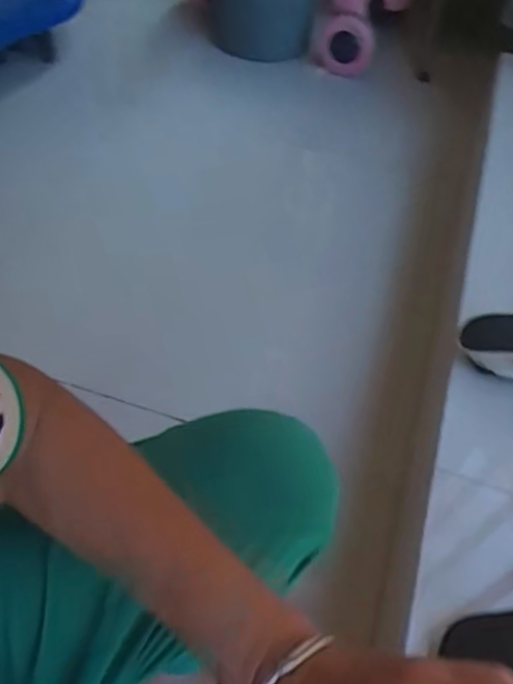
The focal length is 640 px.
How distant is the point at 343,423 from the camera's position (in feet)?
7.664

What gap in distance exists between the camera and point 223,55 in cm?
177.3

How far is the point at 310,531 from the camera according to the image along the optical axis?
441 mm

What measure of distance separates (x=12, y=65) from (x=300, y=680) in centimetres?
186.2

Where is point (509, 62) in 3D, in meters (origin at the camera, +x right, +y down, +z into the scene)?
(0.533, -0.591, 1.367)

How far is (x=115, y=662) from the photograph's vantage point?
408mm

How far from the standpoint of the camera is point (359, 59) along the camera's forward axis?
1675 millimetres

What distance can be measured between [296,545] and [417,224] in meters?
1.504

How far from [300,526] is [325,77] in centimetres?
154.6

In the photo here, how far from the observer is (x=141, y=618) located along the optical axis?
16.11 inches

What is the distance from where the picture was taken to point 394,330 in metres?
2.019

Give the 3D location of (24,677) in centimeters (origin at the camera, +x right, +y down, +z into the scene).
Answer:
(-14.7, 21.2, 40.3)

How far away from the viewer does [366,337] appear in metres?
2.187

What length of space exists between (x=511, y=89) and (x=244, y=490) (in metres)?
1.300

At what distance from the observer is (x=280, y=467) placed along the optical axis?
1.483 ft

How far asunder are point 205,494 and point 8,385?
0.160 meters

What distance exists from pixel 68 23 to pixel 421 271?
46.54 inches

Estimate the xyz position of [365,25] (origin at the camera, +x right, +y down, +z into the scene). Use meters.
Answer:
(0.270, -0.792, 1.607)
